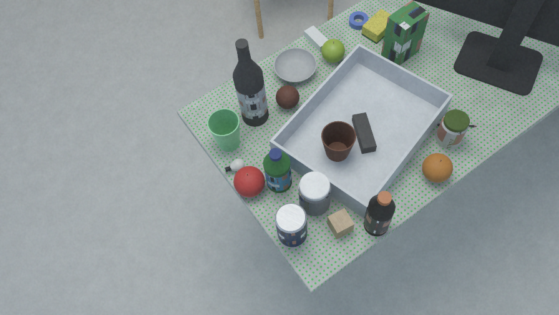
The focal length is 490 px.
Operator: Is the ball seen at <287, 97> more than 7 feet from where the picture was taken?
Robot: no
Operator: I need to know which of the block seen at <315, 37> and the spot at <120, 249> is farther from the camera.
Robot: the spot at <120, 249>
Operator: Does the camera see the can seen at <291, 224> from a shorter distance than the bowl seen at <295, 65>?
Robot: yes
